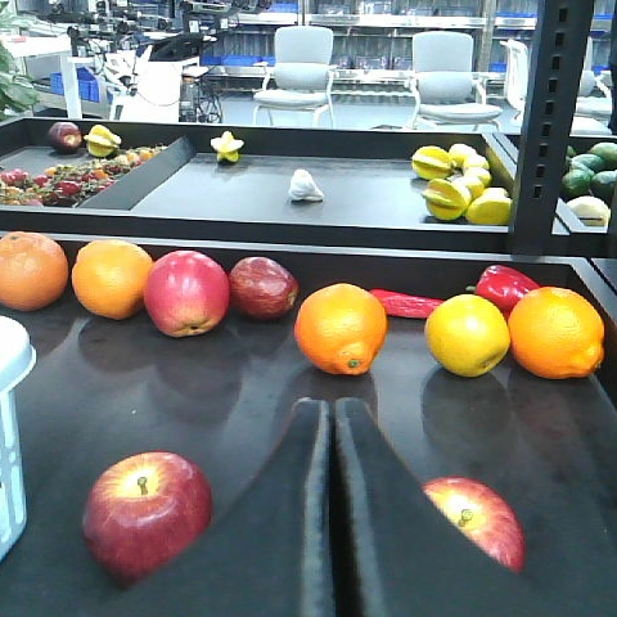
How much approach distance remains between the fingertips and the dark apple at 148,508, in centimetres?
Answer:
20.9 centimetres.
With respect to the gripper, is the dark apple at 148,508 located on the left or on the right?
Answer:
Left.
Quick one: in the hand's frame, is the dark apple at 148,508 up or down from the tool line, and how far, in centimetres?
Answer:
Down: 18.9 centimetres.
